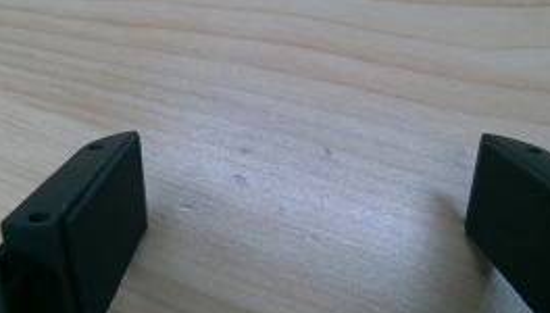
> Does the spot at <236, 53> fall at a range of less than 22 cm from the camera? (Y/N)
Y
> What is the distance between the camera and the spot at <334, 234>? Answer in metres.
0.10 m from the camera.
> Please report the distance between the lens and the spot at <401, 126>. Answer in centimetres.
About 11 cm from the camera.
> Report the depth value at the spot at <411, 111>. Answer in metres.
The spot at <411, 111> sits about 0.12 m away.
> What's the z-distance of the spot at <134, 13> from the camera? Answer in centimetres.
About 13 cm from the camera.
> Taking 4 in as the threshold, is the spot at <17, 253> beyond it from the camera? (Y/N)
N
